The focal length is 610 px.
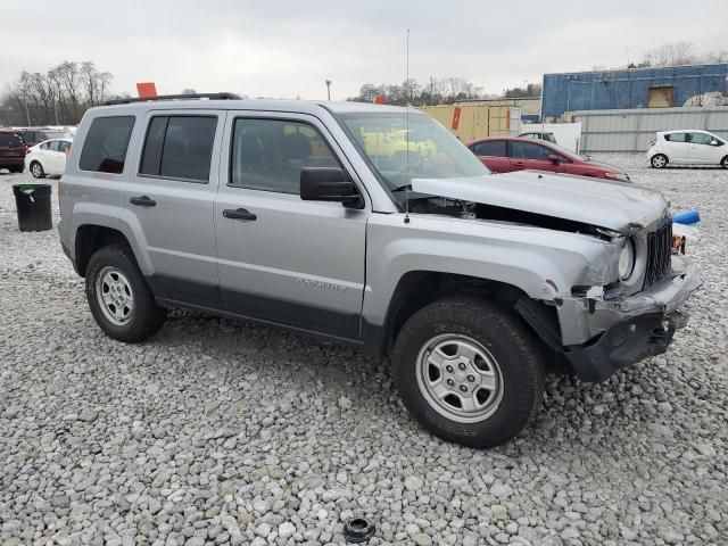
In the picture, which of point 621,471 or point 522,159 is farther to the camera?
point 522,159

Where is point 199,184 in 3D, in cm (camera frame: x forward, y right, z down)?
(431, -117, -63)

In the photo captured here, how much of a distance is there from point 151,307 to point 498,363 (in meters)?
2.95

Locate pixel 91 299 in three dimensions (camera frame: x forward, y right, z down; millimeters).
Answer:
(5152, -2310, 227)

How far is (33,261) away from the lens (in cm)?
855

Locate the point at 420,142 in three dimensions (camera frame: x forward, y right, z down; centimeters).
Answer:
(429, 40, -92)

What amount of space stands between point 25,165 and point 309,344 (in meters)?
19.9

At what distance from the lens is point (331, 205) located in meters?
3.72

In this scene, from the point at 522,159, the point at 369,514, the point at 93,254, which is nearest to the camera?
the point at 369,514

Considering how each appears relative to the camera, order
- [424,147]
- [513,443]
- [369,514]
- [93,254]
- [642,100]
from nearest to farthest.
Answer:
[369,514] < [513,443] < [424,147] < [93,254] < [642,100]

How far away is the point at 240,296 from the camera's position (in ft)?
13.9

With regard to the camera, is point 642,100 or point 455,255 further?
point 642,100

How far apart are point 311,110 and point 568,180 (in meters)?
1.84

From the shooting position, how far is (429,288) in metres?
3.64

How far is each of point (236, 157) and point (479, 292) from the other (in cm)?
194

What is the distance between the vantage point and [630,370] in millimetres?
4473

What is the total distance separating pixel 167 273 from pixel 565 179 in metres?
3.00

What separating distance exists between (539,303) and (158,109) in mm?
3218

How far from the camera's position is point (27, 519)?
295cm

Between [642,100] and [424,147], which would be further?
[642,100]

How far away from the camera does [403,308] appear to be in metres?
3.74

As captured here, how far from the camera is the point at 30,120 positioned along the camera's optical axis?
63000 mm

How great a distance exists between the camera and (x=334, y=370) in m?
4.56
